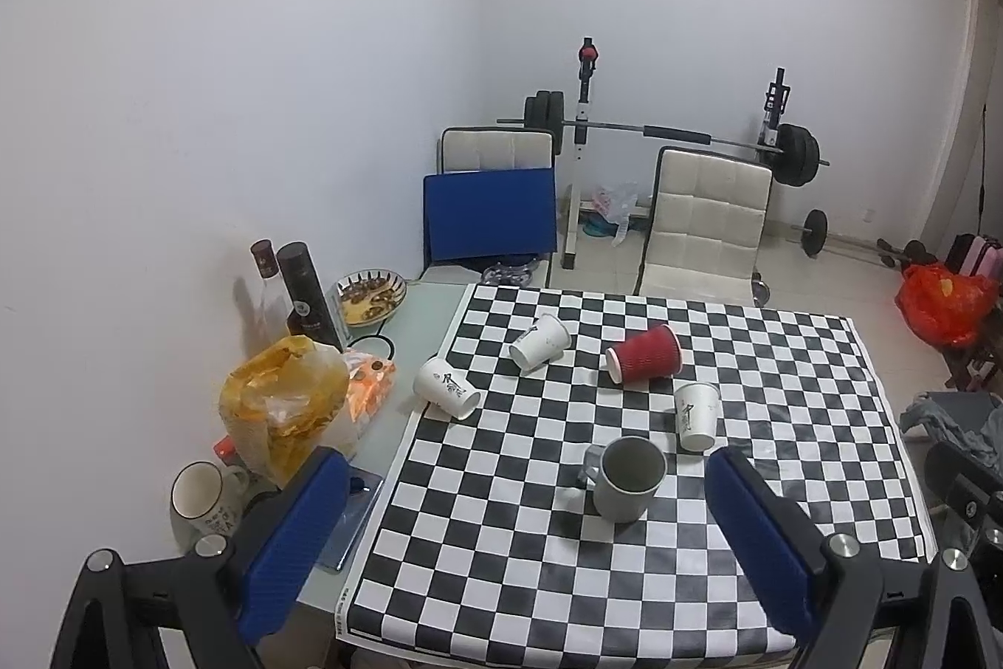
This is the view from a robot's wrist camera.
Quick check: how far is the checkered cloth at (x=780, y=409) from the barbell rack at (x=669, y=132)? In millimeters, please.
Approximately 1721 mm.
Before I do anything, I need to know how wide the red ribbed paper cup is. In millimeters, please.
Approximately 83 mm.
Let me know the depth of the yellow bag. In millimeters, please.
Approximately 429 mm.
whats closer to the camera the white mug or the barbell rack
The white mug.
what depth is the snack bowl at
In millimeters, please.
Approximately 910 mm.
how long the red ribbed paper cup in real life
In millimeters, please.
Approximately 129 mm.
